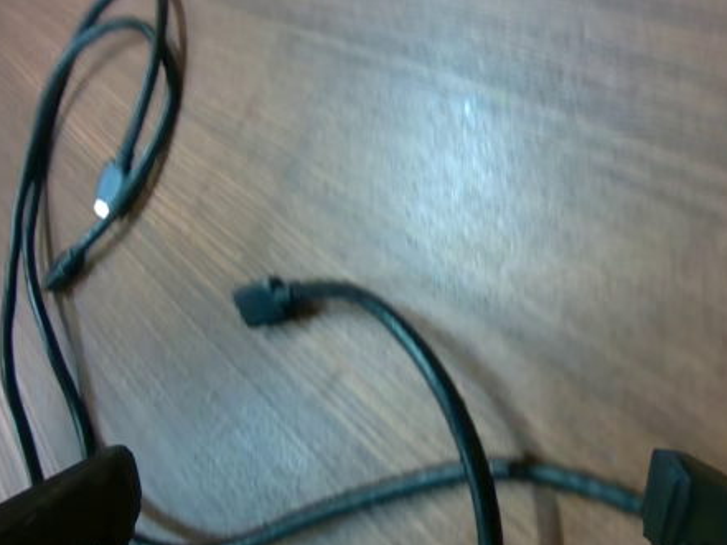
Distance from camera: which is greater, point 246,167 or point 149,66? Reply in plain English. Point 149,66 is deeper.
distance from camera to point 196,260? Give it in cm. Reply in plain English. Approximately 22.3 centimetres.
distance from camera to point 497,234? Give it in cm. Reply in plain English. Around 14.6 centimetres.
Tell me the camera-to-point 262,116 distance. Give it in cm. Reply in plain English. I'd estimate 21.5 centimetres.
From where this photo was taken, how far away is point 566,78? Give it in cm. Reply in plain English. About 14.3 centimetres.
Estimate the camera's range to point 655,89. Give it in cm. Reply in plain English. It's about 12.8 centimetres away.
